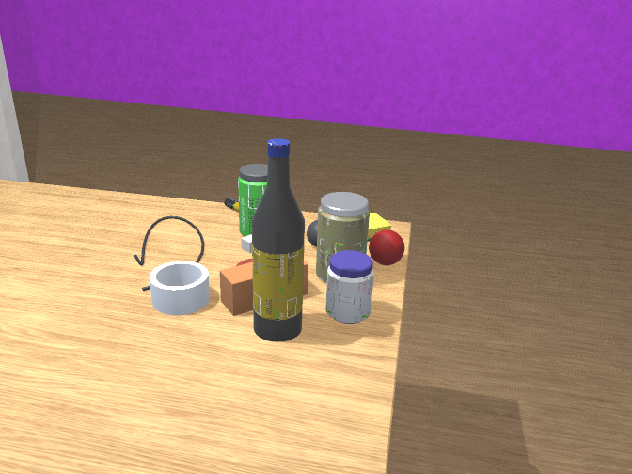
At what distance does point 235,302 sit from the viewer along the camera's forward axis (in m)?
0.915

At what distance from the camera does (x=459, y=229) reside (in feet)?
9.516

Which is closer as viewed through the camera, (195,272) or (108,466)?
(108,466)

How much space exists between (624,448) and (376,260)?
107.2cm

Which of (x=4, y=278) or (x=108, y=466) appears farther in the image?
(x=4, y=278)

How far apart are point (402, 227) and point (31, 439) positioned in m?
0.830

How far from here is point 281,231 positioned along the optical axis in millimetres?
787

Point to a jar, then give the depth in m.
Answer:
(340, 228), 0.966 m

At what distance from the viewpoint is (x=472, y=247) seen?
106.94 inches

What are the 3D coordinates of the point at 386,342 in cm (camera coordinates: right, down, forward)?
(10.6, 16.1, 87.7)

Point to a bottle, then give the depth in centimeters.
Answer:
[277, 253], 80.1 centimeters

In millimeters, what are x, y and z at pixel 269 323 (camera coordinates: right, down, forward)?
(-69, 129, 854)

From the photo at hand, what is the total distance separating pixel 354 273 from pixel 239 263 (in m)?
0.284

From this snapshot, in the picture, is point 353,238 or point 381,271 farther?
point 381,271

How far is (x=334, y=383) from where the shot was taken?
789 millimetres

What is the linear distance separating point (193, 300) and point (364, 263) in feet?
0.923

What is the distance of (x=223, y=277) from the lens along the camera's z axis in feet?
3.041

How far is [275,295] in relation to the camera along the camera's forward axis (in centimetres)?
83.1

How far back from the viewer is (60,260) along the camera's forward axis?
3.503 ft
